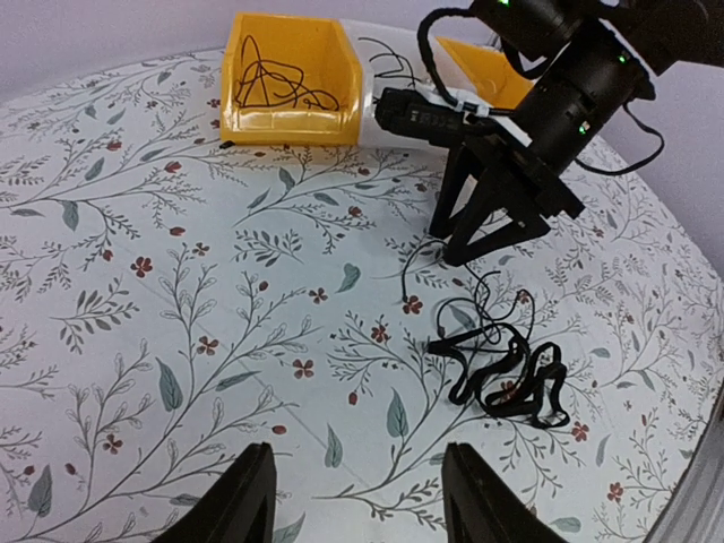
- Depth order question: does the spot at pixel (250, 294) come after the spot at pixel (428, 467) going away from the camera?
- yes
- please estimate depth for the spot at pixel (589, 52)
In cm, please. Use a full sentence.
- The distance from the camera to the spot at pixel (589, 52) is 19.7cm.
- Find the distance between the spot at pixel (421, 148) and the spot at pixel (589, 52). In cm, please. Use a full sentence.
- From the spot at pixel (421, 148) to the spot at pixel (589, 52) it is 19.7cm.
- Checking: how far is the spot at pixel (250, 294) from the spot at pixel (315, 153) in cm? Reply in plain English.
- Straight-line distance, the spot at pixel (250, 294) to the spot at pixel (315, 153): 16.2cm.
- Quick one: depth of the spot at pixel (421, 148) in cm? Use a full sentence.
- In camera coordinates, the spot at pixel (421, 148) has a depth of 37.0cm.
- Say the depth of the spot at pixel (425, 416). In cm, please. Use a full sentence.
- The image puts the spot at pixel (425, 416) at a depth of 23.3cm.
